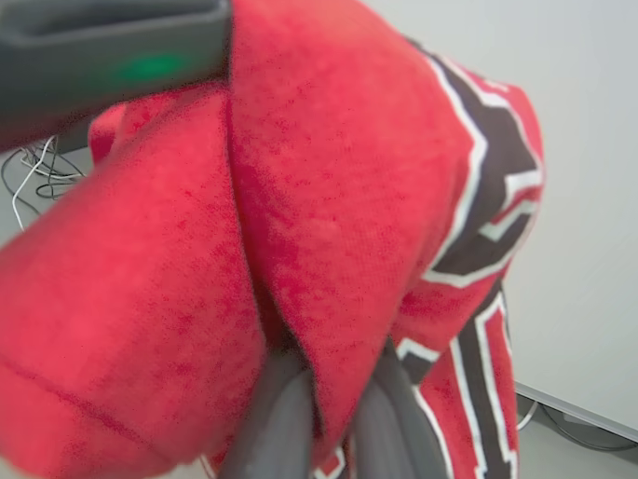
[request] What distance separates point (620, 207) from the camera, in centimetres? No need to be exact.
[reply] It's 52 cm away.
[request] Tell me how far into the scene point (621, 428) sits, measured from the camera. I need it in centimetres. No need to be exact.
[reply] Depth: 61 cm.
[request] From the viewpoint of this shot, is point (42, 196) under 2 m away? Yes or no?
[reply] yes
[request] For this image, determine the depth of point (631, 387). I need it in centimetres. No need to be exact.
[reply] Somewhere near 59 cm.
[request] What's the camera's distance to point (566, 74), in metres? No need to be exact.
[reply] The camera is 0.50 m from point (566, 74).
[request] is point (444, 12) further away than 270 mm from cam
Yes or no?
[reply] yes
